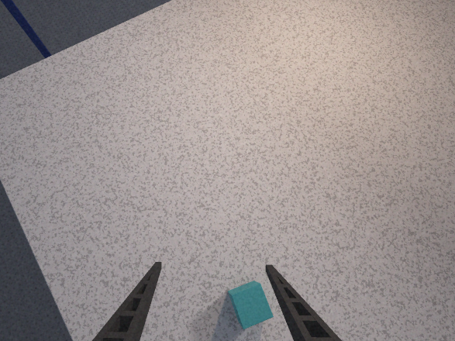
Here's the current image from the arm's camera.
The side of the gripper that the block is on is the right.
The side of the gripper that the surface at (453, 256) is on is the right.
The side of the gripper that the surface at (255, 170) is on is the right.
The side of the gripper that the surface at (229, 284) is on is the right.
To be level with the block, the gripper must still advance 13 centimeters.
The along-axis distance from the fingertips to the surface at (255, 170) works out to 26 centimeters.
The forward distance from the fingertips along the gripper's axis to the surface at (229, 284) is 17 centimeters.
